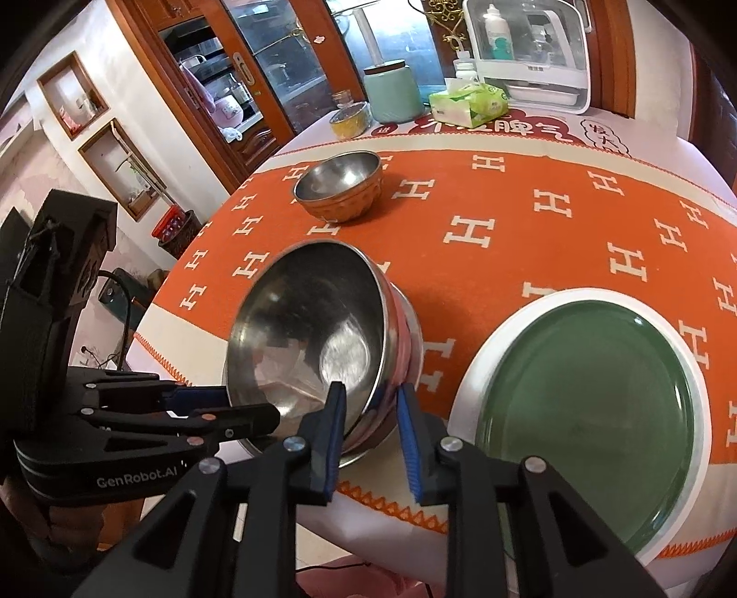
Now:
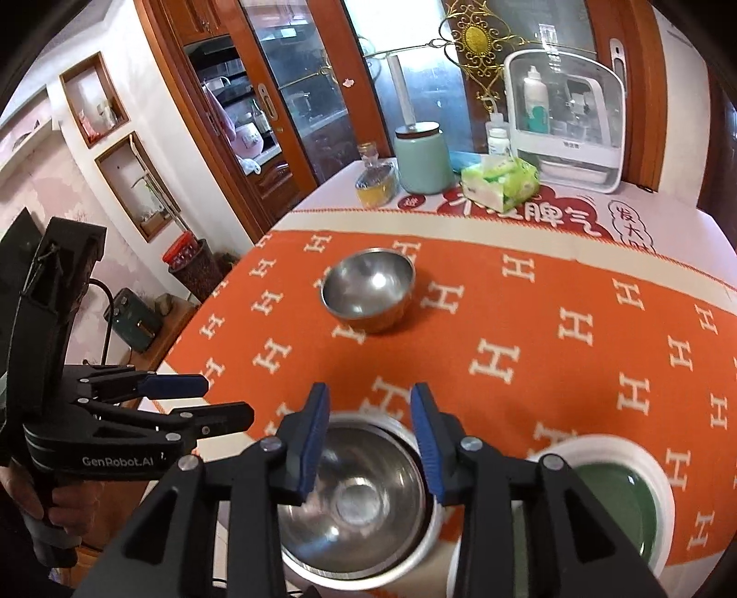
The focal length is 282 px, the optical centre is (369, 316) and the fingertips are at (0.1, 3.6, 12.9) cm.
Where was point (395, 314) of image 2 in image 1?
[363, 198]
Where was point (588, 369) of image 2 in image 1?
[570, 235]
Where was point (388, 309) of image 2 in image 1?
[355, 191]
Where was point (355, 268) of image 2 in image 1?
[326, 169]
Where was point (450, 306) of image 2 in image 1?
[421, 194]
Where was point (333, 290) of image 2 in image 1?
[306, 190]
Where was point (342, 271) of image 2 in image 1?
[313, 173]
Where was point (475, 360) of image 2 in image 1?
[449, 232]
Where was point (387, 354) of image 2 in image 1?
[360, 238]
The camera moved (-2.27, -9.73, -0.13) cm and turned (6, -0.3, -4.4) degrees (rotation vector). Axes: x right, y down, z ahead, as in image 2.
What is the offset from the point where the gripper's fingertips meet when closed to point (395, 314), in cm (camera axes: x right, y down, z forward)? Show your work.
Match in image 1: (363, 198)
Lens distortion: too large to triangulate
Depth by eye ≈ 29.5 cm
Right of the camera ≈ 2.6 cm
Down from the camera ≈ -0.3 cm
From the fingertips = (right, down, depth) − fingertips = (2.6, -0.3, 29.5) − (0.1, 3.6, 12.9) = (2.5, -3.9, 16.6) cm
Between the fingers? no
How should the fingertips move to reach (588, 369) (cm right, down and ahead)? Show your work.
Match in image 1: (570, 235)
Lens distortion: too large to triangulate
Depth by eye ≈ 22.7 cm
Right of the camera ≈ 23.1 cm
Down from the camera ≈ 5.5 cm
From the fingertips = (right, down, depth) − fingertips = (23.1, 5.5, 22.7) − (0.1, 3.6, 12.9) = (23.0, 1.9, 9.8) cm
Between the fingers? no
